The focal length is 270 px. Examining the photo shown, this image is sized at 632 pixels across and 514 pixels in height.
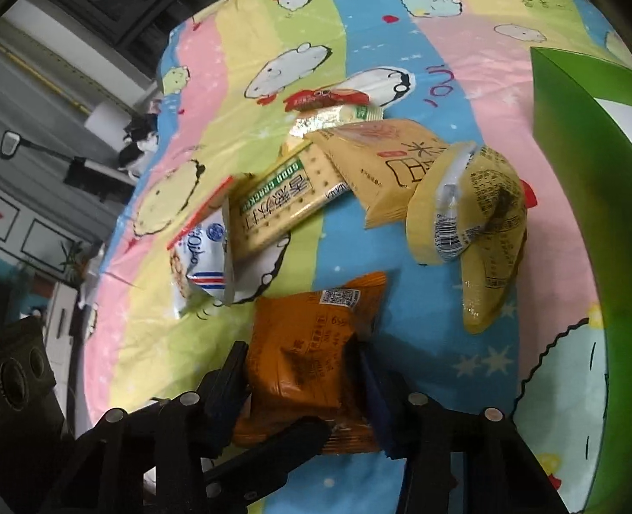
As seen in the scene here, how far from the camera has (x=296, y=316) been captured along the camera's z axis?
0.11 metres

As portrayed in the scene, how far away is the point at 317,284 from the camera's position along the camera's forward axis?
162 mm

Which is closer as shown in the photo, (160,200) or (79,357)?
(160,200)

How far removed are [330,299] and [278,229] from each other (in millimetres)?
79

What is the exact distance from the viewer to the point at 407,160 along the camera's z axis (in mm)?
122

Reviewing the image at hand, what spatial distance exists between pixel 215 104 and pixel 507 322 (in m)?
0.54

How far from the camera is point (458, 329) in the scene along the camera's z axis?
0.361 ft

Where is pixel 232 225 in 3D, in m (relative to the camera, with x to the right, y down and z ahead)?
(-0.064, -0.025, 0.198)

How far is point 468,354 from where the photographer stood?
10.2cm

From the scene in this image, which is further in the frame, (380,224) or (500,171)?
(380,224)

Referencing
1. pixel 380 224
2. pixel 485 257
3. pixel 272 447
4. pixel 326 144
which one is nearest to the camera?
pixel 272 447

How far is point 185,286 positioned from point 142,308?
0.14 metres

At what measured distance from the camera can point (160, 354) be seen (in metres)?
0.20

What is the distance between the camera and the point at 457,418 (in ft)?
0.22

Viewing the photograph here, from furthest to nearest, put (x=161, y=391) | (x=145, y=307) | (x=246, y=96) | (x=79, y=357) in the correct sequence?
(x=79, y=357) > (x=246, y=96) > (x=145, y=307) > (x=161, y=391)

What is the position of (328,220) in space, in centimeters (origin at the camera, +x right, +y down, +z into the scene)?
(0.8, -2.5, 18.1)

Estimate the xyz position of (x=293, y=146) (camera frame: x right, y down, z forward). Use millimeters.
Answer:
(-17, -88, 200)

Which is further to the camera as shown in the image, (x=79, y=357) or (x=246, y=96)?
(x=79, y=357)

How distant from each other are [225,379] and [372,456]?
78mm

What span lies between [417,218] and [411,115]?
134 millimetres

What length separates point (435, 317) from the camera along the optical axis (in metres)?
0.12

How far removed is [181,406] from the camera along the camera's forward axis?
6.7 centimetres

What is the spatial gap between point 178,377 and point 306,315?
0.14 meters
